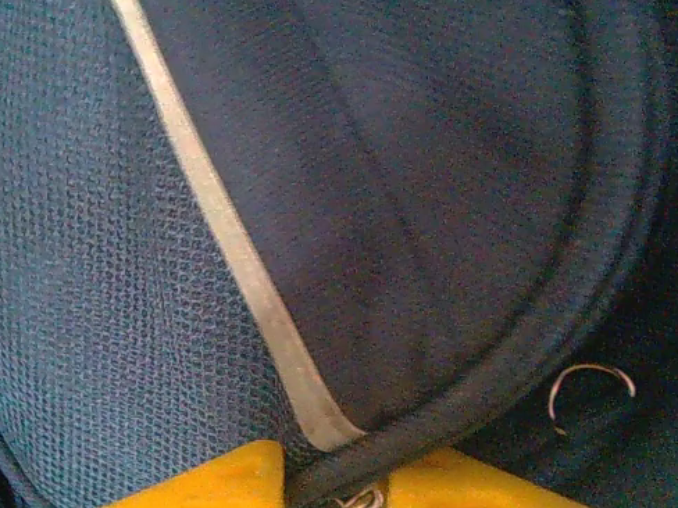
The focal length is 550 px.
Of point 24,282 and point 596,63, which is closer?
point 596,63

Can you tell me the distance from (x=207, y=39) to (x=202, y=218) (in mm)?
29

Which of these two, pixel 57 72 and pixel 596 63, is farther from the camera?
pixel 57 72

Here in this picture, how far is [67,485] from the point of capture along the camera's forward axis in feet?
0.364

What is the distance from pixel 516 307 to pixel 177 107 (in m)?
0.063

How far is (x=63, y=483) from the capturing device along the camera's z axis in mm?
111

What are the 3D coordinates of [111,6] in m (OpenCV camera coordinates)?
(-0.039, -0.043, 0.093)

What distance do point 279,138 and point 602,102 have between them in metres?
0.047

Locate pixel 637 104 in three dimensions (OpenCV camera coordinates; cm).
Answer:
(4.0, -2.0, 7.6)

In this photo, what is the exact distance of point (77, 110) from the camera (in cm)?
9.9

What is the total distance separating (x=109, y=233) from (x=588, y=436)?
9.0 cm

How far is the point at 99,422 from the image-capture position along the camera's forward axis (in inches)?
4.17

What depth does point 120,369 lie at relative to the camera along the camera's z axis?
10.3cm

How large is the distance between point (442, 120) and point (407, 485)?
52mm

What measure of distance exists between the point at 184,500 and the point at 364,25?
7.3cm

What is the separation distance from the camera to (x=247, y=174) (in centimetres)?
8.8

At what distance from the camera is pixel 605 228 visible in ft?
0.249

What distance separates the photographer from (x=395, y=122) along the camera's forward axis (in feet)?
0.278

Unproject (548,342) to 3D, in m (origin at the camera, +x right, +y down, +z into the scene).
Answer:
(0.029, 0.012, 0.077)

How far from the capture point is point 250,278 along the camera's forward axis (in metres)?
0.089

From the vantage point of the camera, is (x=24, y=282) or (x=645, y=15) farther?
(x=24, y=282)
